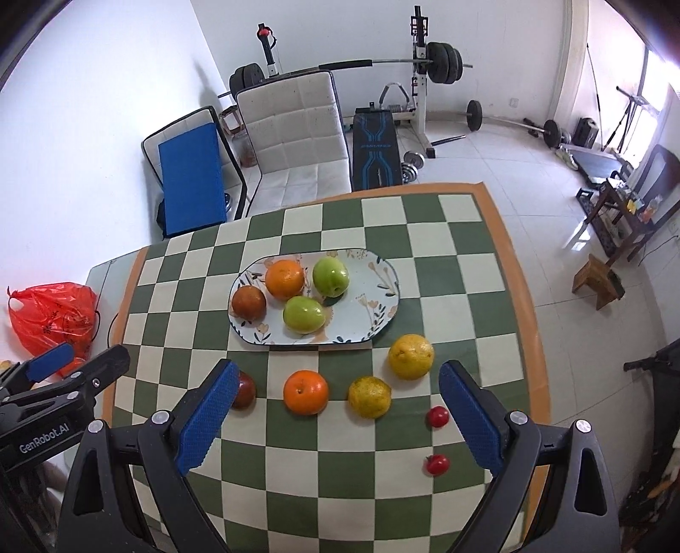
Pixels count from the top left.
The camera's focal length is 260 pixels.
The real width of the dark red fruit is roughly 5.8 cm.
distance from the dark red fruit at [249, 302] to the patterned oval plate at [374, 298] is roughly 19.0 cm
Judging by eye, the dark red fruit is 37.5 cm from the camera.
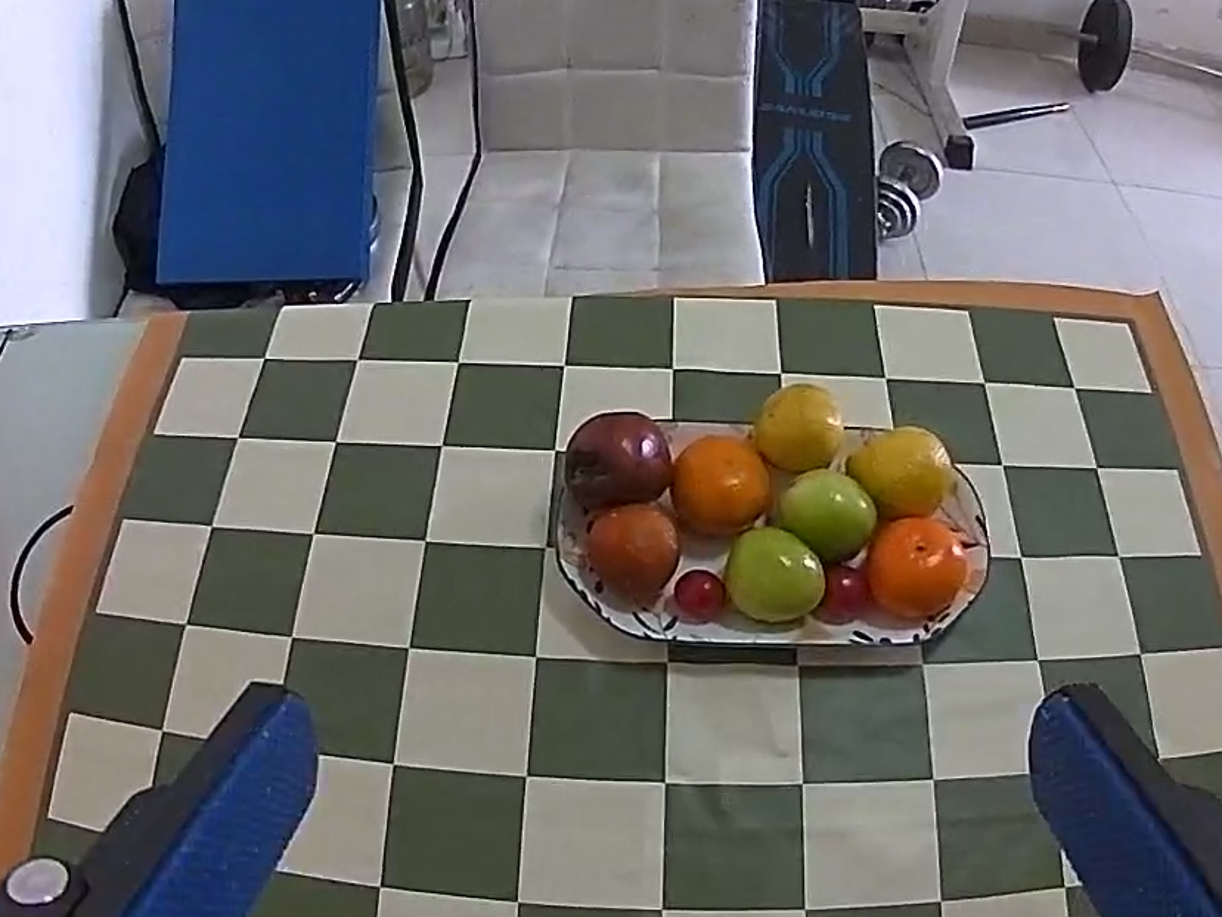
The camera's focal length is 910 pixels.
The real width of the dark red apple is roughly 6.5 cm.
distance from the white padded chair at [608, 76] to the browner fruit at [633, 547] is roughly 88.7 cm
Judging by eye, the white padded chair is 120.2 cm from the camera.
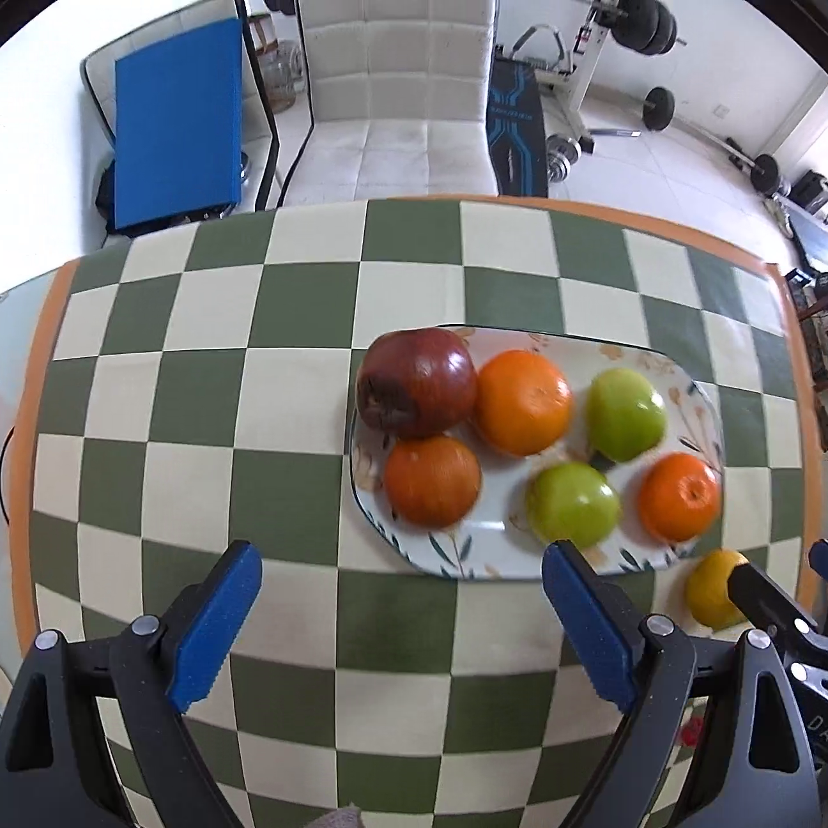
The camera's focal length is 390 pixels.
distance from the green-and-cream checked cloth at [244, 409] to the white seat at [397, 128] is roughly 79.3 cm
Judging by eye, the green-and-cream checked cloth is 26.5 cm from the camera.
